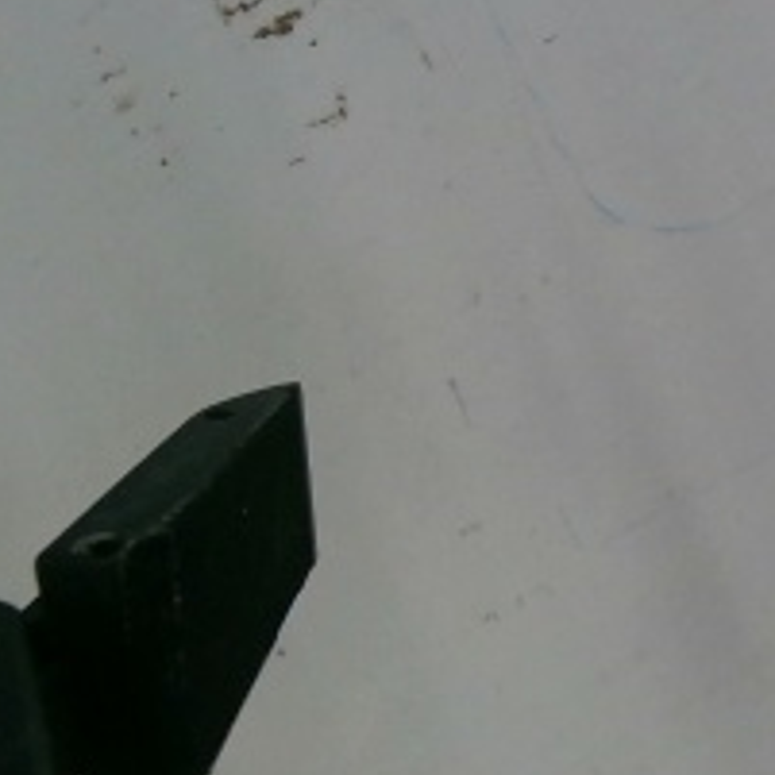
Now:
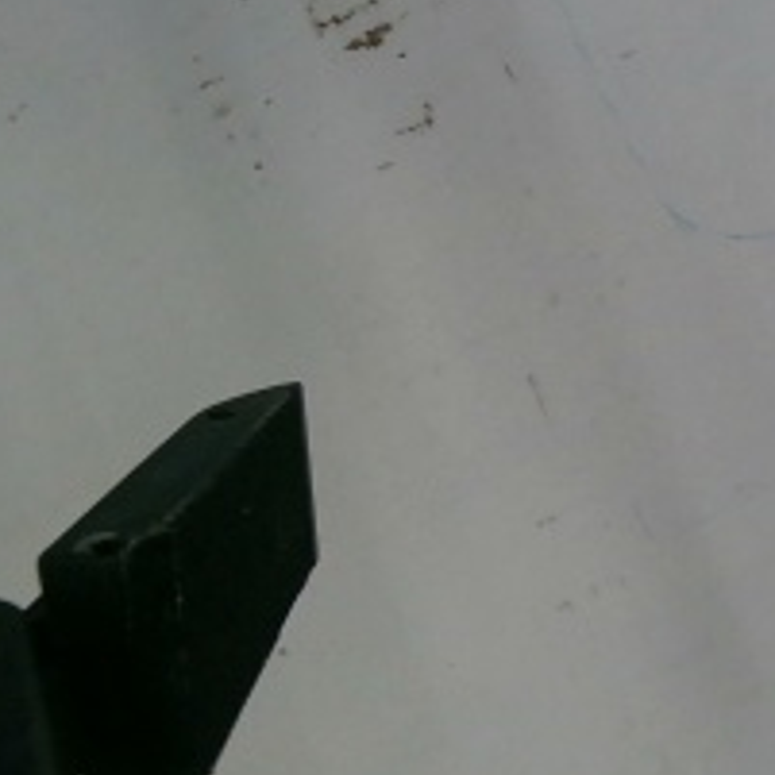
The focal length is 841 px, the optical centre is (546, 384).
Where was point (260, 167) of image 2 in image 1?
[165, 163]
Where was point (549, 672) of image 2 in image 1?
[474, 687]
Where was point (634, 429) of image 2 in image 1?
[560, 433]
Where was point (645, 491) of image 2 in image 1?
[573, 497]
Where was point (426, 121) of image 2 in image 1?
[339, 113]
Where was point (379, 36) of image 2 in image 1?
[289, 23]
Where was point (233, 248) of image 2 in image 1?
[138, 249]
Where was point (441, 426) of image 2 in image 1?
[359, 432]
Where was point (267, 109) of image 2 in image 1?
[173, 102]
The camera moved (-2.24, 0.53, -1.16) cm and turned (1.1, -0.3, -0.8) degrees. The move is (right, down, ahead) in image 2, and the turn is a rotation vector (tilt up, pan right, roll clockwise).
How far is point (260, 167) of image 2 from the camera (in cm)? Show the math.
Match in image 1: (165, 163)
Lens distortion: small
Corrected for the turn = (165, 163) rotated by (-1.1, 0.3, 0.8) degrees = (175, 175)
Disparity in x = 175 - 260 = -85 px
Pixels from centre = 175 - 546 = -371 px
Depth = (focal length * move right - pixels from centre * move ahead) / disparity = (841 * (-2.24) - (-371) * (-1.16)) / (-85) = (-1883.84 - 430.36) / (-85) = -2314.2 / (-85) = 27.2 cm
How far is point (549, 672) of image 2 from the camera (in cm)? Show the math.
Match in image 1: (474, 687)
Lens distortion: small
Corrected for the turn = (474, 687) rotated by (-1.1, 0.3, 0.8) degrees = (474, 704)
Disparity in x = 474 - 549 = -75 px
Pixels from centre = 474 - 546 = -72 px
Depth = (focal length * move right - pixels from centre * move ahead) / disparity = (841 * (-2.24) - (-72) * (-1.16)) / (-75) = (-1883.84 - 83.52) / (-75) = -1967.36 / (-75) = 26.2 cm
